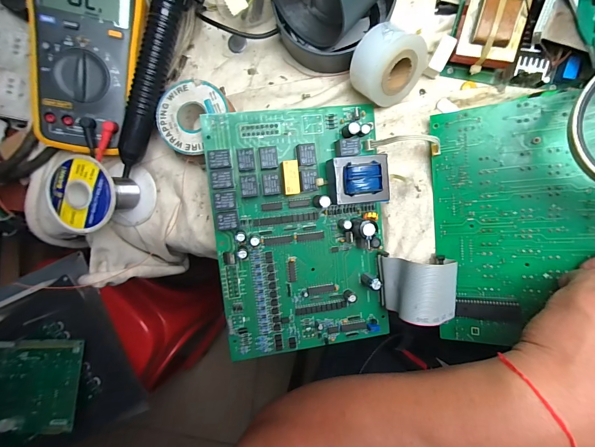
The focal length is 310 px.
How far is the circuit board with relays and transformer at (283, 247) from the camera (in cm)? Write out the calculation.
Edges: (295, 108), (295, 350)
Actual size ~ 21.7 cm
Apparent size = 350 - 108 = 242 px
Distance = focal length * actual size / apparent size = 310 * 21.7 / 242 = 27.8 cm
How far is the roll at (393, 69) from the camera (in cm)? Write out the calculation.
Edges: (419, 34), (376, 105)
Actual size ~ 7.2 cm
Apparent size = sqrt((419 - 376)**2 + (105 - 34)**2) = 83 px
Distance = focal length * actual size / apparent size = 310 * 7.2 / 83 = 26.9 cm
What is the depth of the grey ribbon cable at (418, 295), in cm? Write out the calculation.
Edges: (383, 291), (456, 291)
Actual size ~ 6.5 cm
Apparent size = 456 - 383 = 73 px
Distance = focal length * actual size / apparent size = 310 * 6.5 / 73 = 27.6 cm
